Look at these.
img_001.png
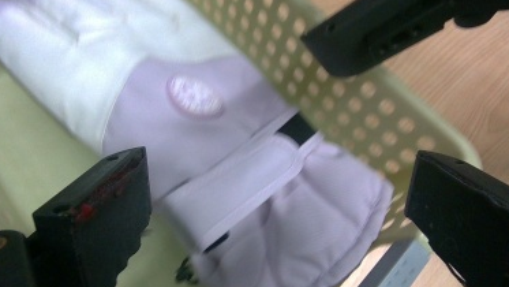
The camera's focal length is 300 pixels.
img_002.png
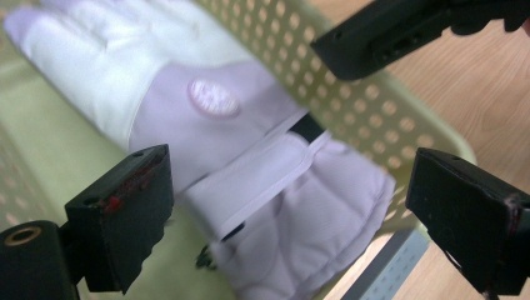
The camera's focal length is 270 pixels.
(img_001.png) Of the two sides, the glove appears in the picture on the left.
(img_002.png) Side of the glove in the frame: left.
